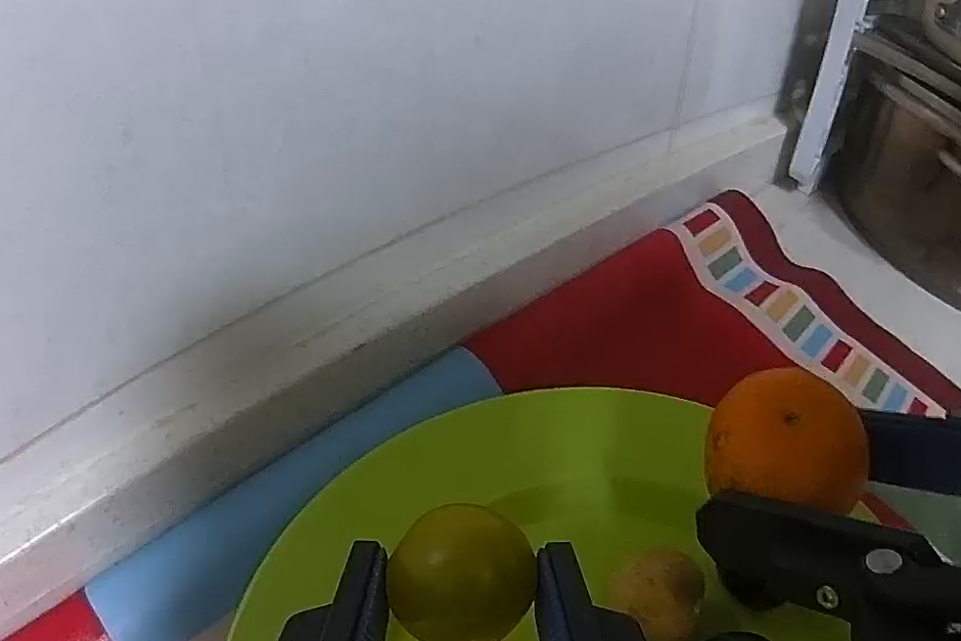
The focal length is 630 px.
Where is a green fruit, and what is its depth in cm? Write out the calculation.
Location: (465, 566)
Edges: (417, 637), (506, 518)
Apparent span = sqrt((506 - 417)^2 + (637 - 518)^2) = 149 px
Physical span ≈ 2.7 cm
Depth = focal length * physical span / apparent span = 630 * 2.7 / 149 = 11.4 cm
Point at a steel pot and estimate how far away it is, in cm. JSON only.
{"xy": [959, 207], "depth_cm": 25.6}
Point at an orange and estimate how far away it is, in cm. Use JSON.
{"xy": [783, 438], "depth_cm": 12.1}
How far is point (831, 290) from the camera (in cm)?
28.6
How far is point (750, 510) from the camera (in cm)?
11.6
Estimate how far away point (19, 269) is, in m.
0.119
